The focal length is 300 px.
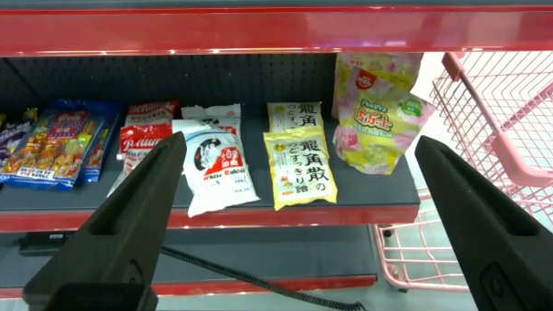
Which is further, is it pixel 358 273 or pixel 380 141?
pixel 358 273

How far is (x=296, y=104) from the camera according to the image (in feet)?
2.377

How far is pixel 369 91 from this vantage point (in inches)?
21.88

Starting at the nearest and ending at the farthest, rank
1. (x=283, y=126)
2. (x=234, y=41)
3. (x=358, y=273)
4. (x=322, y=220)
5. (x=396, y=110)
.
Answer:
(x=234, y=41)
(x=396, y=110)
(x=322, y=220)
(x=283, y=126)
(x=358, y=273)

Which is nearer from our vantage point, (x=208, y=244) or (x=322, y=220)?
(x=322, y=220)

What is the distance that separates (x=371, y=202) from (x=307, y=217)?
0.135m

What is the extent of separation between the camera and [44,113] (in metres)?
0.702

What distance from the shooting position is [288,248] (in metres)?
0.915

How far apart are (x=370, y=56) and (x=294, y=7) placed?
385 millimetres

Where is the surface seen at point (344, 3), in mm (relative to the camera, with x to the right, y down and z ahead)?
(58, -130, 254)

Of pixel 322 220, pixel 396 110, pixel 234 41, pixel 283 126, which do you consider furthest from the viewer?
pixel 283 126

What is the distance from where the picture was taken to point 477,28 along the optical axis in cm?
26.5

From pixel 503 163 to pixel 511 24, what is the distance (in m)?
0.232

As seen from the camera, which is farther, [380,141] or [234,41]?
[380,141]

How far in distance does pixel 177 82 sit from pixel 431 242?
0.968 metres

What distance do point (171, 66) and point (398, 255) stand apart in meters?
0.873

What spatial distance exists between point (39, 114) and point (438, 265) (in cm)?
123.8

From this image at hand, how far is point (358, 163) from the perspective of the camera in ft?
2.067

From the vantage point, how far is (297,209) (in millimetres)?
578

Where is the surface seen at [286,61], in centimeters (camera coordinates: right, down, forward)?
(2.4, -20.7, 65.8)

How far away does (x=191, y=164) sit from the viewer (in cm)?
59.6

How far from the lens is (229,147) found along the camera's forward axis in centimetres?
59.8

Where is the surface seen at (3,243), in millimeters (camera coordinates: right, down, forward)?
(-902, 292, 1000)
